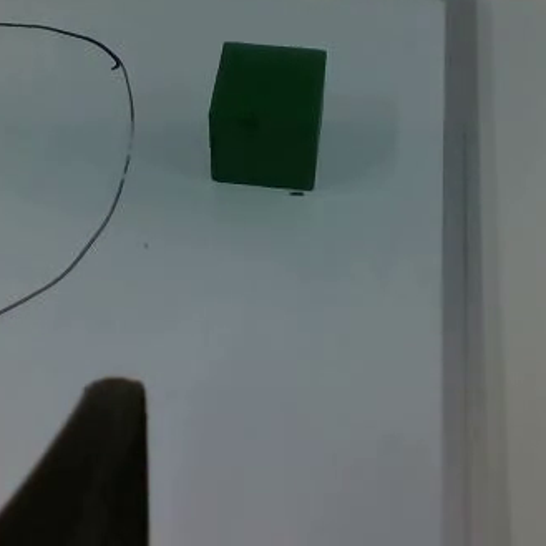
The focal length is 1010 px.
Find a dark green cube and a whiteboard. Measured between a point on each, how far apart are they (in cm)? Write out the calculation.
Dark green cube: pixel (266, 110), depth ≈ 45.2 cm
Whiteboard: pixel (287, 326), depth ≈ 43.6 cm
Gap across the image ≈ 9.5 cm
Depth gap = 45.2 − 43.6 = 1.6 cm
Straight-line distance = √(gap across the image² + depth gap²) = √(9.5² + 1.6²) = 9.6 cm
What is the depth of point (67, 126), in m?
0.53
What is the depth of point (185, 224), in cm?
47.7
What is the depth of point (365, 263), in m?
0.46
